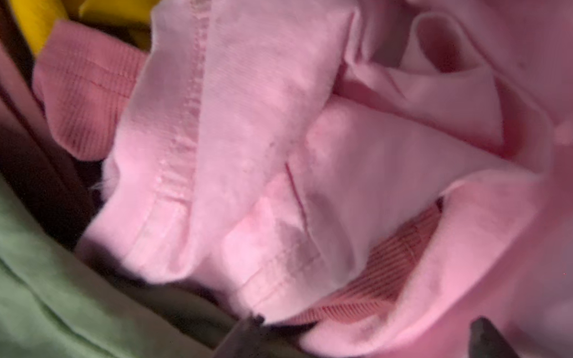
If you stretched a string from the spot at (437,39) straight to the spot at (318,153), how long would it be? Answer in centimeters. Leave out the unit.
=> 4.4
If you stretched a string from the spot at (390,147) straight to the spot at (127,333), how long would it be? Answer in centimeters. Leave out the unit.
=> 10.5
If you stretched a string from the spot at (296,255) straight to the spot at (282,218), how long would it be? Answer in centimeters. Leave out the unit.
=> 1.1
